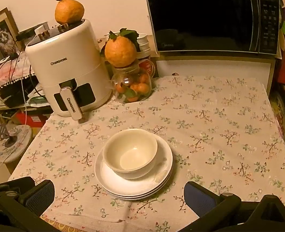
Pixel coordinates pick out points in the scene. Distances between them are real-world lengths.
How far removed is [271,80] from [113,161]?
2.310 feet

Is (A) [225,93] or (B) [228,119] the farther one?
(A) [225,93]

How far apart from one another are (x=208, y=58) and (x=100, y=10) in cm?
61.3

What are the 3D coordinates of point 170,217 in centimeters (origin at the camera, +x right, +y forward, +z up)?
(5.9, 36.0, -19.9)

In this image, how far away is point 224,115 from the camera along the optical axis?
0.56 meters

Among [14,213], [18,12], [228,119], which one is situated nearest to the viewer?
[14,213]

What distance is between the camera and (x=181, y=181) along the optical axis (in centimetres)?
42.2

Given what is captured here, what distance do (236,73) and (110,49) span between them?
1.602 ft

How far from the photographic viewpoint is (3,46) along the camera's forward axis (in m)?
1.12

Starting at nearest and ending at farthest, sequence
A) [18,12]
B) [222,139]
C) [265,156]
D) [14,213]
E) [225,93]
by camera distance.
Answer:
[14,213] → [265,156] → [222,139] → [225,93] → [18,12]

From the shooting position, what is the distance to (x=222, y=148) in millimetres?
473

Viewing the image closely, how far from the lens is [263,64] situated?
66.3 centimetres

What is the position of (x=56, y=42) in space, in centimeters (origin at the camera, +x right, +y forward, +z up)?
(-24.5, 51.6, 22.2)

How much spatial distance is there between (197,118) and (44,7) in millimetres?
1047

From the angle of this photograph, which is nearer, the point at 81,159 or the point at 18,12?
the point at 81,159

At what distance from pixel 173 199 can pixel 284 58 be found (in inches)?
31.19

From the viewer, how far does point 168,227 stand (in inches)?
13.47

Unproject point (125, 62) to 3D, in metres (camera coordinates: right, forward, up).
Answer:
(-0.050, 0.589, 0.163)

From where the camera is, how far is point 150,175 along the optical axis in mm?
419

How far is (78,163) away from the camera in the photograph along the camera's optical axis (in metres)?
0.51

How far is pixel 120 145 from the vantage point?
454mm

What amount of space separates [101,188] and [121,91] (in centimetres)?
35.1

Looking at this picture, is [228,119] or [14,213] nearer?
[14,213]
